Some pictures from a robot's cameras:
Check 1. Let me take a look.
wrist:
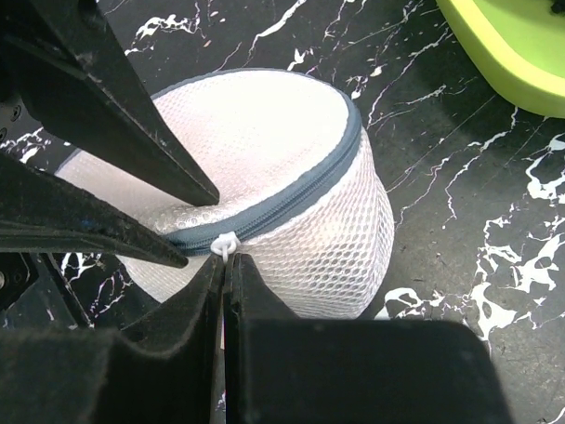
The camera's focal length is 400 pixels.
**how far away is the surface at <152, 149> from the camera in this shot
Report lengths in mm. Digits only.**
125

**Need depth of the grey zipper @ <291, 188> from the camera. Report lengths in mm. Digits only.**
151

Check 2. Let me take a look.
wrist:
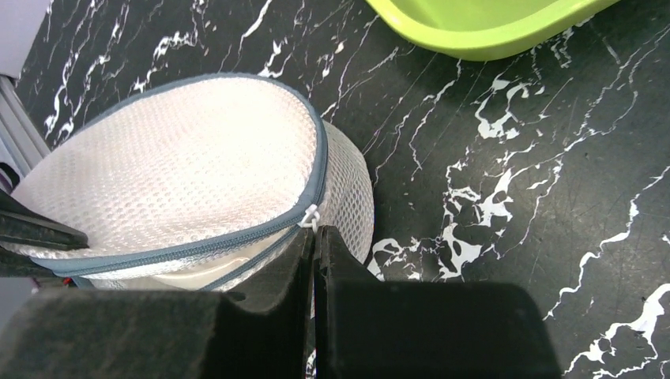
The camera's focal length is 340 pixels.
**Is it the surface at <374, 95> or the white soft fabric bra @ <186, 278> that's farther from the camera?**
surface at <374, 95>

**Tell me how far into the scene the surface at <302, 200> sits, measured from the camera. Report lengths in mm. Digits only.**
143

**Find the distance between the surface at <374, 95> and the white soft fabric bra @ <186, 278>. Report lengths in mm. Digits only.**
184

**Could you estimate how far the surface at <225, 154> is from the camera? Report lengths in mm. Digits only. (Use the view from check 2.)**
166

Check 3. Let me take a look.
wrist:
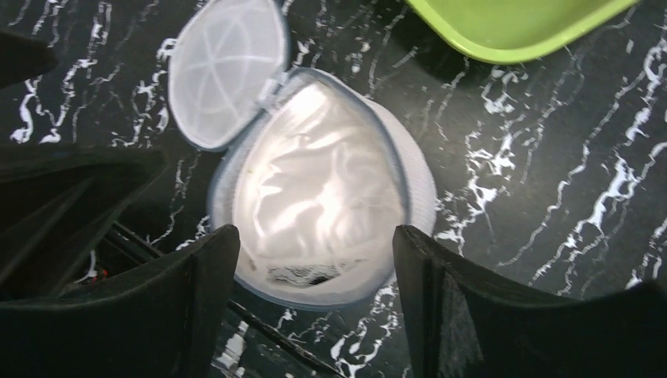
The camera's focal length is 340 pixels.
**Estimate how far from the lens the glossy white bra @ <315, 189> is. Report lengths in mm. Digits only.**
287

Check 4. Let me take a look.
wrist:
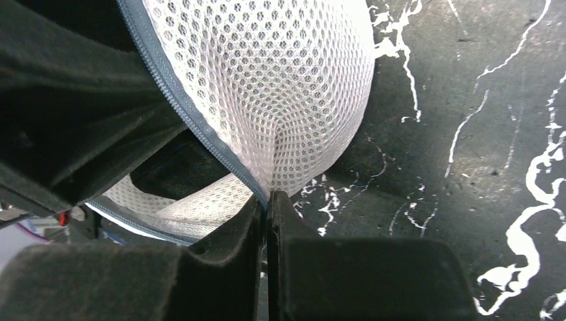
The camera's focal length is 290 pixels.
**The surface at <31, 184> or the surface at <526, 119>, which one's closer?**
surface at <31, 184>

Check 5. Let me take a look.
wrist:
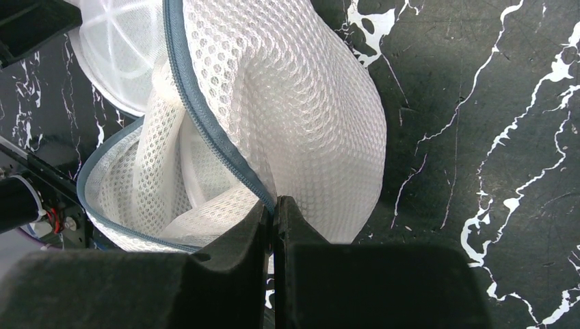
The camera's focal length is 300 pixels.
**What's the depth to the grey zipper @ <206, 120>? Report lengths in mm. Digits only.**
108

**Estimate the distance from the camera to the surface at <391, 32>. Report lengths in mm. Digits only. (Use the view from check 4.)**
164

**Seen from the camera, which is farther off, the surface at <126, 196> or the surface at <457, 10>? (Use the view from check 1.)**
surface at <457, 10>

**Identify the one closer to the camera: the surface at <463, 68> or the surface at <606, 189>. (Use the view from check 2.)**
surface at <606, 189>

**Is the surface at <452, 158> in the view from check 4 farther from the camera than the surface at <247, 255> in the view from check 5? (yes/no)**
Yes.

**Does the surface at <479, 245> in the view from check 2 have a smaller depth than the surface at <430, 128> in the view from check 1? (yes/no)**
Yes.

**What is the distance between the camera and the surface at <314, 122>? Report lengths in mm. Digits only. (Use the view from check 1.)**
178

